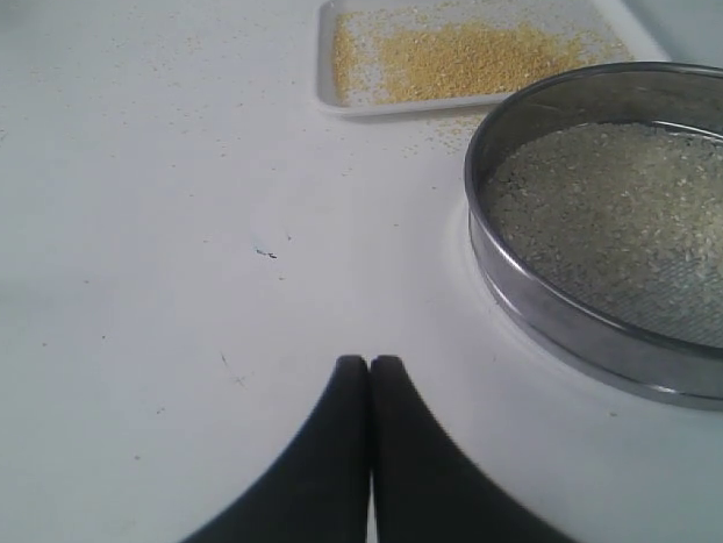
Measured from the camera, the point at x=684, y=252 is 28.9 centimeters away.
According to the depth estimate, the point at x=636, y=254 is 29.1 centimeters from the camera.
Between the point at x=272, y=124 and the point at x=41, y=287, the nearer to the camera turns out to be the point at x=41, y=287.
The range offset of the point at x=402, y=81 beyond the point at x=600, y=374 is 17.7 centimeters.
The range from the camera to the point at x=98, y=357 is 27.9 centimeters.
